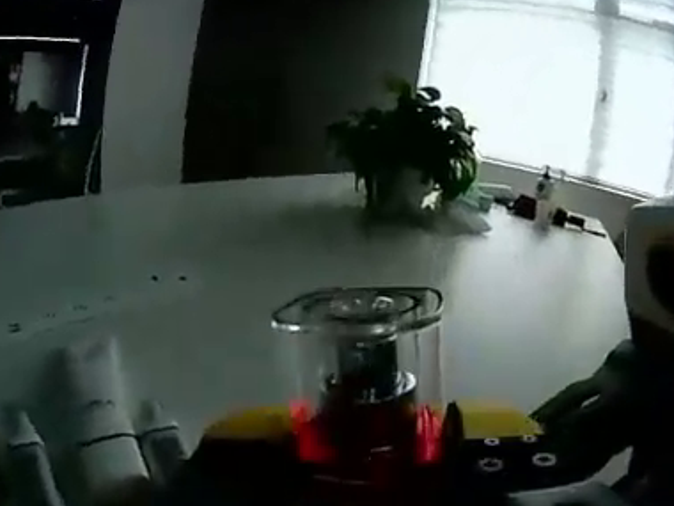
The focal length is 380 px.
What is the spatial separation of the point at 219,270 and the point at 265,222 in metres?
0.263

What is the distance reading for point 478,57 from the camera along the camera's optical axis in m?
2.088

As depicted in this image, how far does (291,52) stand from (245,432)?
10.573ft

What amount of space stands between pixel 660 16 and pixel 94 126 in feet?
11.051

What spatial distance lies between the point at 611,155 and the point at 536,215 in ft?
4.069

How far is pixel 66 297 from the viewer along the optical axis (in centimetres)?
35.0

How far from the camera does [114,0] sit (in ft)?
6.393

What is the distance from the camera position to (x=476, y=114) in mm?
2188

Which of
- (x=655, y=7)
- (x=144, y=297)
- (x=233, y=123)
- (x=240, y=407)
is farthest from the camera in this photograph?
(x=233, y=123)

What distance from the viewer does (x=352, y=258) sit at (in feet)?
1.973

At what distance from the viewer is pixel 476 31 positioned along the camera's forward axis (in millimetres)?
2044

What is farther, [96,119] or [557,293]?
[96,119]

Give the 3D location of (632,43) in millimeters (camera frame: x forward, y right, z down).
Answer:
(1465, 1762, -1267)

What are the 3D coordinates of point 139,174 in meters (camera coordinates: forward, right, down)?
(2.555, -1.539, -0.572)

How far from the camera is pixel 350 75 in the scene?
255.0 cm

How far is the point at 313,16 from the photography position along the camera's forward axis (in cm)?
262.2

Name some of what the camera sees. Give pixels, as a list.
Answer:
- clear-capped bottle (359, 393)

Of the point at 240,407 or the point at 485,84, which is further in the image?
the point at 485,84
